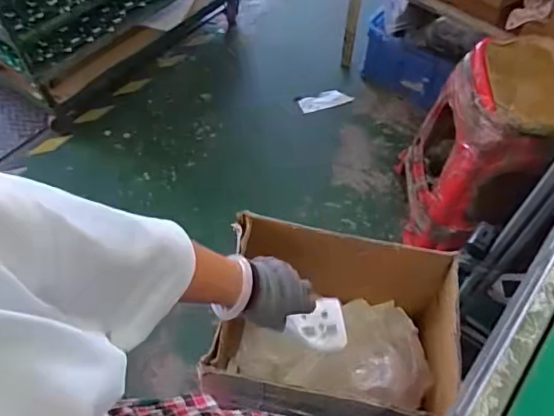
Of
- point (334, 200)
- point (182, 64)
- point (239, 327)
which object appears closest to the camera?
point (239, 327)

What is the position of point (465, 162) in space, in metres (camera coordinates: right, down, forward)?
(0.412, -0.100, 1.059)

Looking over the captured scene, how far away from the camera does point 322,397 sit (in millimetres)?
671

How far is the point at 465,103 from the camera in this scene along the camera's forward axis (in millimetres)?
1044

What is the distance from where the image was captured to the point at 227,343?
892 millimetres

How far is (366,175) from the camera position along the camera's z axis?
146.9cm

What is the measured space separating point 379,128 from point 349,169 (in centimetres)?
20.6

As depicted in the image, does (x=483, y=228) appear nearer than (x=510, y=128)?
Yes

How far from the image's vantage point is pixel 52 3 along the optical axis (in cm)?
133.0

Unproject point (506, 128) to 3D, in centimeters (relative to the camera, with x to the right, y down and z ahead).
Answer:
(45.2, -15.7, 95.2)

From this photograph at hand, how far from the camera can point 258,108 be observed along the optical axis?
1609 millimetres

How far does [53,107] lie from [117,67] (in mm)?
255

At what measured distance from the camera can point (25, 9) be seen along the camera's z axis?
129.1 centimetres

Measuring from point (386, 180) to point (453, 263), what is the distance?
693mm

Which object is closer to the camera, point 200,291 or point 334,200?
point 200,291

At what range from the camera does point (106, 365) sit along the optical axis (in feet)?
0.869

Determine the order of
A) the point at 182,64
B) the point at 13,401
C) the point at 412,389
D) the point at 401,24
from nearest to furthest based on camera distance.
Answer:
the point at 13,401 → the point at 412,389 → the point at 401,24 → the point at 182,64

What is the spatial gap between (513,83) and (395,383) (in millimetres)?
708

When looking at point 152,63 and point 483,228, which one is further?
point 152,63

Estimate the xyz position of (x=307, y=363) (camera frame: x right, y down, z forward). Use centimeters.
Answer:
(6.0, 30.6, 94.9)

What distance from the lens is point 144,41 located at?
5.430 ft

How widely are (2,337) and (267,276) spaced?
0.371 meters

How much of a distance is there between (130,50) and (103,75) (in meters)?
0.123
